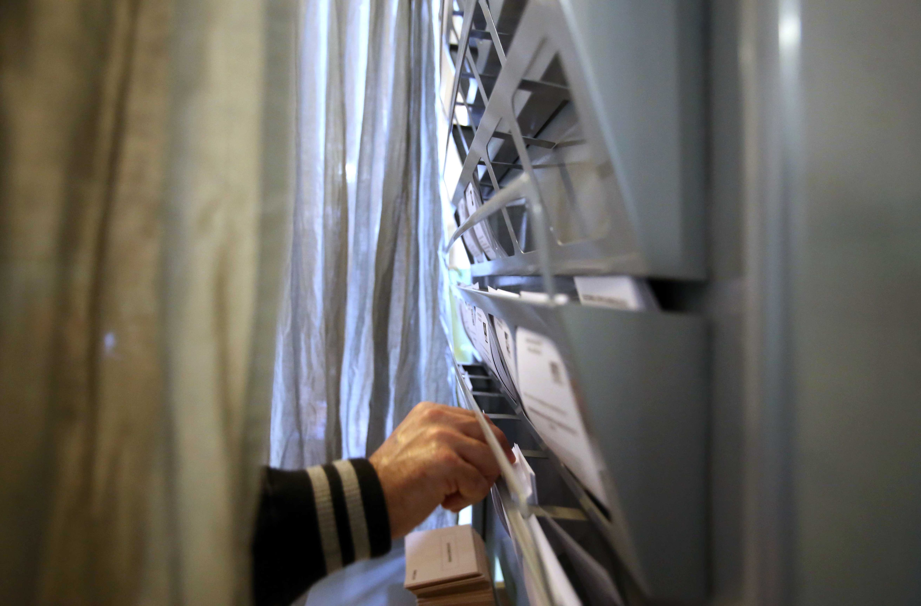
How far does the camera sit from the black and white striped cuff band in inches? Reply in plain English.
I'd estimate 20.7 inches.

Please tell me the depth of the dark jacket sleeve as seen from the camera. Give it in inches. Reply in plain English.
20.4 inches.

Camera-to-stack of ballot papers range in inches? Reply in plain English.
27.3 inches.

Of pixel x=129, y=33 and pixel x=853, y=98, which is a longer way from the camera? Reply in plain English.
Pixel x=129, y=33 sits farther back.

